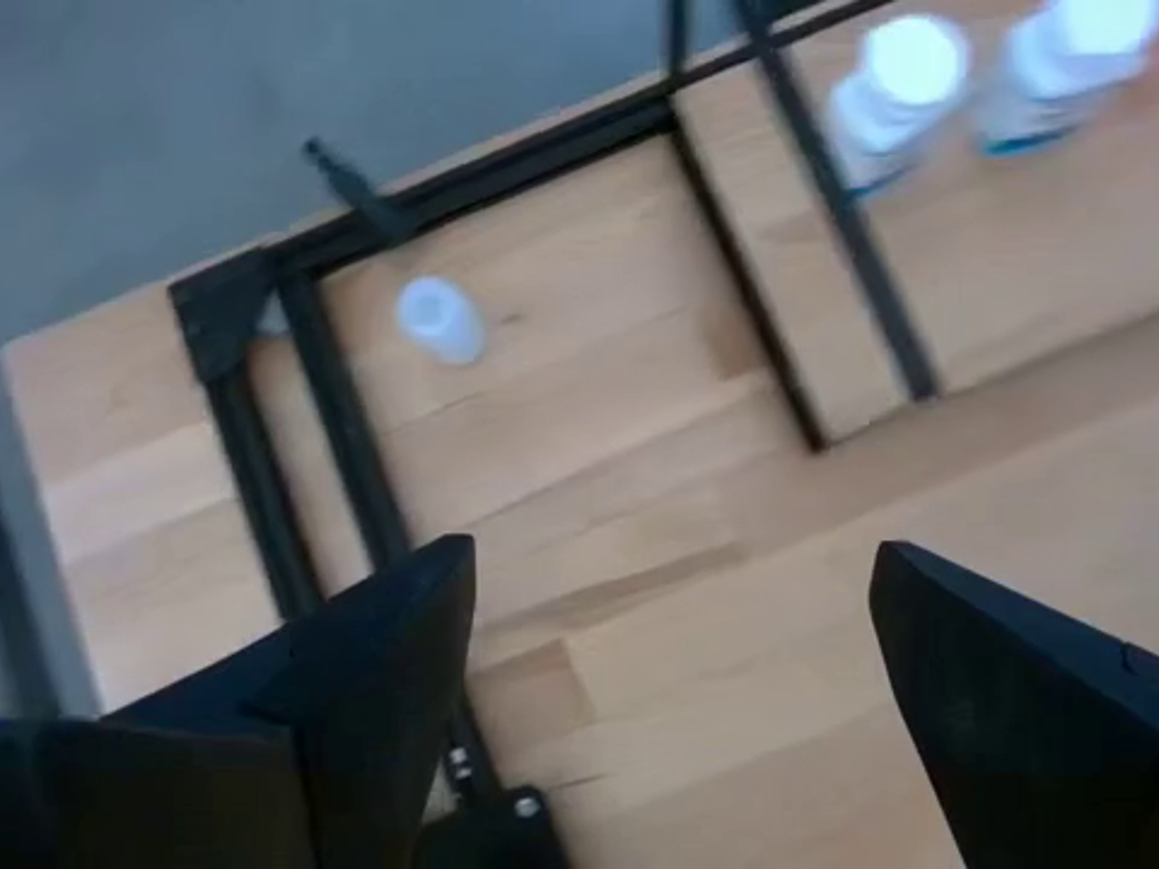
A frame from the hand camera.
If the image centre were the origin and the x-axis pointed right, would the small whitish medicine bottle located at (x=892, y=100)'s x value be negative or positive? Return JSON.
Answer:
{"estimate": "positive"}
If the white bottle located at (x=435, y=312) is nudged a bit to the right in the camera view, does the horizontal gap between it and the small whitish medicine bottle located at (x=892, y=100) shrink? Return JSON.
Answer:
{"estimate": "yes"}
